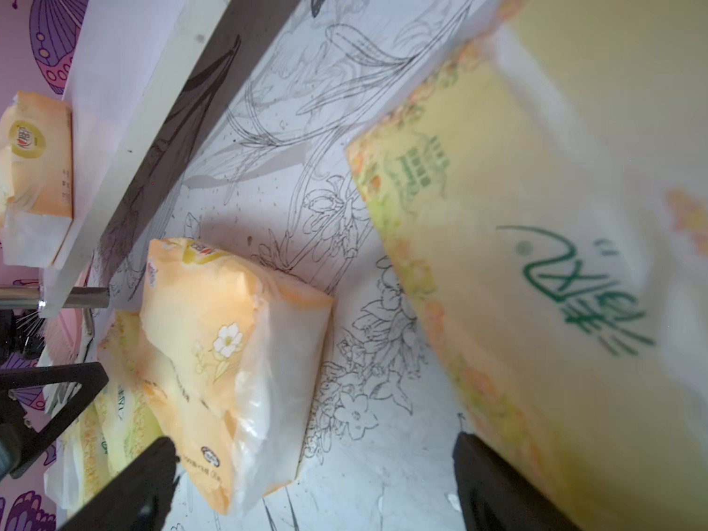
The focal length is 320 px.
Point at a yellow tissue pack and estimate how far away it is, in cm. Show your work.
Position in the image: (232, 319)
Edges: (197, 486), (244, 259)
Size in pixels = √((244 - 197)² + (486 - 259)²) = 232 px
Actual size ≈ 10.4 cm
Depth = focal length · actual size / size in pixels = 320 · 10.4 / 232 = 14.3 cm
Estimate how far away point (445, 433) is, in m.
0.12
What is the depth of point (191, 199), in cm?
26.7
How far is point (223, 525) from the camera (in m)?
0.21
